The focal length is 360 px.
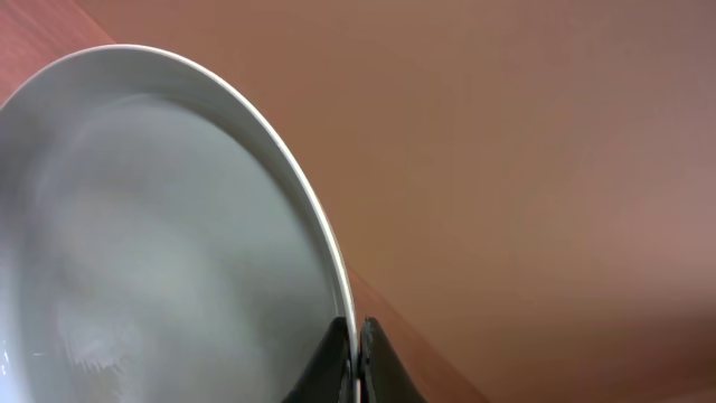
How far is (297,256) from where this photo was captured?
0.107 meters

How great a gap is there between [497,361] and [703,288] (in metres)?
0.386

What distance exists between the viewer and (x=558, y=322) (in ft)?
2.301

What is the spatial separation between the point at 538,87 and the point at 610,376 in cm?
65.8

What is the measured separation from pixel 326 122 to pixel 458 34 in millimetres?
220

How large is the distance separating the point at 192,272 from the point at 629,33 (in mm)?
549

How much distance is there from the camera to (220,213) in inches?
4.49

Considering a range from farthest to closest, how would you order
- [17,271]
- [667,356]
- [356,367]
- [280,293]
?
1. [667,356]
2. [17,271]
3. [280,293]
4. [356,367]

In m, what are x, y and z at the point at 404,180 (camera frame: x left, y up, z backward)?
(-0.080, 0.031, -0.588)

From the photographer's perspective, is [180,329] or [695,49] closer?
[180,329]

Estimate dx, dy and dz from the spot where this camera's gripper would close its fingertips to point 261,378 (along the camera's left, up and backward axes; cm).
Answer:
(3.0, -2.3, -2.2)

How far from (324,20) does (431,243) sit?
39.7cm

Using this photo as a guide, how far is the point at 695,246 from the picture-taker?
1.878ft

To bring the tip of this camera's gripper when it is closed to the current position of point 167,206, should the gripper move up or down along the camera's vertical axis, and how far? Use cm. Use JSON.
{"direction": "up", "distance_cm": 3.3}

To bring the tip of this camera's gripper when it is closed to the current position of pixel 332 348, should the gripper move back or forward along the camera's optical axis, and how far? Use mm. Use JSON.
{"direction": "back", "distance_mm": 21}

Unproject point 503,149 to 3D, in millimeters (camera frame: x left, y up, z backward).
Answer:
(-221, 75, -536)

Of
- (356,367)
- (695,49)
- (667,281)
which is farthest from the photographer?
(667,281)

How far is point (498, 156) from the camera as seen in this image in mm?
544

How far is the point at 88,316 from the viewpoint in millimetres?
137

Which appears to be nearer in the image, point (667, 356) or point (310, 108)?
point (310, 108)

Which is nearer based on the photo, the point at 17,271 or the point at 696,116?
the point at 17,271

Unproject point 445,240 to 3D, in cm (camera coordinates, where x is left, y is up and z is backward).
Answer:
(-16.0, -7.0, -63.7)

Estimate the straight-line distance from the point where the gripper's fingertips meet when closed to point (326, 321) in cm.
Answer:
1.4

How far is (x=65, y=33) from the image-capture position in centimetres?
48.4

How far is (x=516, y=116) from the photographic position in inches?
20.05

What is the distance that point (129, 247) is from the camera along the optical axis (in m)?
0.128

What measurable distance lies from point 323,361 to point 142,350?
0.323ft
